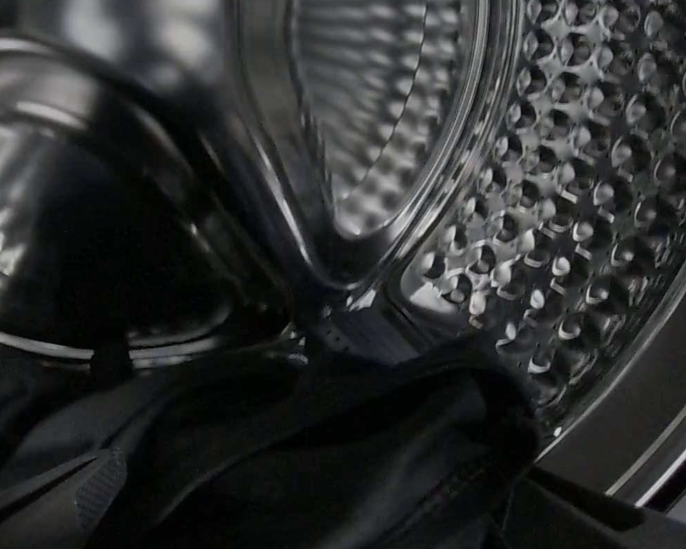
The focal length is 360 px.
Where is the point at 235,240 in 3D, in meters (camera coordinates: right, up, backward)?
(-0.071, 0.023, -0.232)

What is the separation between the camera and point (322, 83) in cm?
19.9

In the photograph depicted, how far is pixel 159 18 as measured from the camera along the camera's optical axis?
0.431 feet

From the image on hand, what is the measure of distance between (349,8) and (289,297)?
207mm

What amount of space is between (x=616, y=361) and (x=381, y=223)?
206 millimetres

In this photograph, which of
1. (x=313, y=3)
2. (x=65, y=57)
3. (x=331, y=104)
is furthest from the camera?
(x=331, y=104)

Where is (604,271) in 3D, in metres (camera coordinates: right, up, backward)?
(0.196, 0.002, -0.243)

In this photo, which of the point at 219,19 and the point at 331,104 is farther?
the point at 331,104

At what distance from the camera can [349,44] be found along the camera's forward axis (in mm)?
201

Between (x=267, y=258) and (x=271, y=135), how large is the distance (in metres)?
0.090

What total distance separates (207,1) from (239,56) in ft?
0.104

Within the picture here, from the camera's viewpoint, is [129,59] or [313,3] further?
[313,3]

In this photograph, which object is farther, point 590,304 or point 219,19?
point 590,304

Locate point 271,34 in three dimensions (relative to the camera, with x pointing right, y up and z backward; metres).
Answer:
(-0.033, 0.123, -0.161)

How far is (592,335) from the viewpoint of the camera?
24.6 cm

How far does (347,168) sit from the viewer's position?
250mm

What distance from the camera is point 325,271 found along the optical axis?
283mm

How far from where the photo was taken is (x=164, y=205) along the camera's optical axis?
195mm

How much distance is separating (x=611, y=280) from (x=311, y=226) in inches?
8.84

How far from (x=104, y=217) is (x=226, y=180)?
0.077 meters

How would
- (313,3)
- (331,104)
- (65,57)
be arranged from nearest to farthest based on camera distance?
1. (65,57)
2. (313,3)
3. (331,104)

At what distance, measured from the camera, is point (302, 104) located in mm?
198

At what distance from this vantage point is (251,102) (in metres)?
0.175
